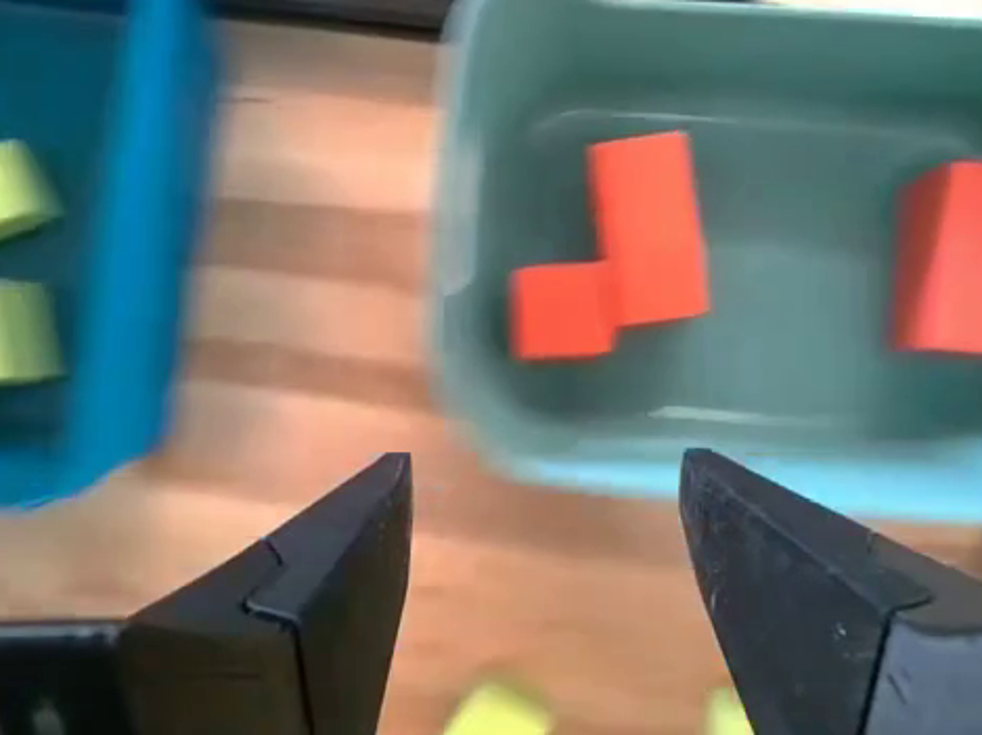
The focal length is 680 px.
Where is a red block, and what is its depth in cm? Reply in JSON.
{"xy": [564, 329], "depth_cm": 22.2}
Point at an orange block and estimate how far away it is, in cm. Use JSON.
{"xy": [972, 206], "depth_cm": 22.4}
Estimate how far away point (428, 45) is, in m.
0.262
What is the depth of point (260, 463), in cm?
26.3
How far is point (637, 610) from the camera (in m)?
0.258
